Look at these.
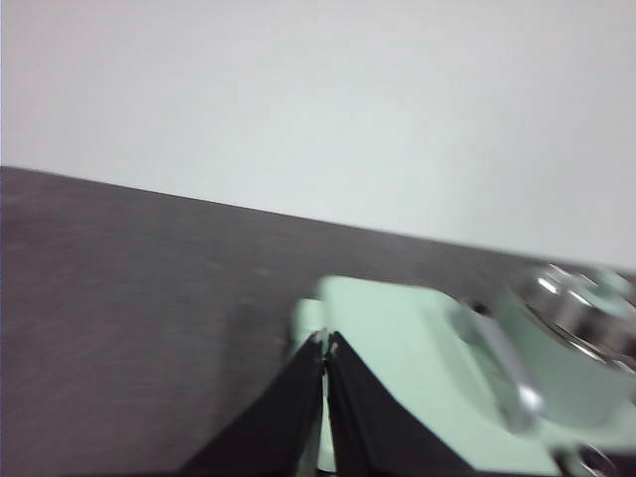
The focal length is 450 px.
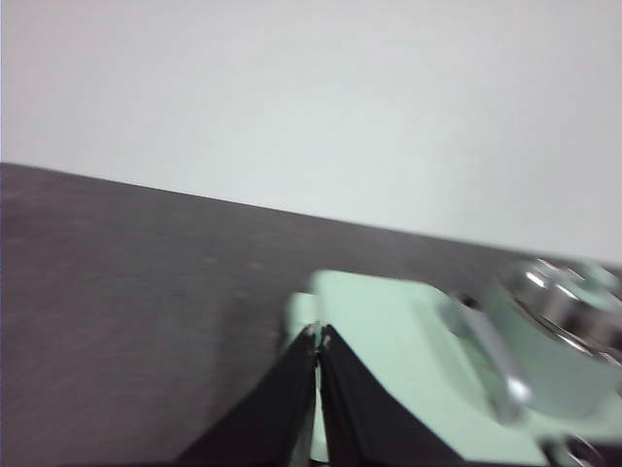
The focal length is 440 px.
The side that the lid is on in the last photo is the right.
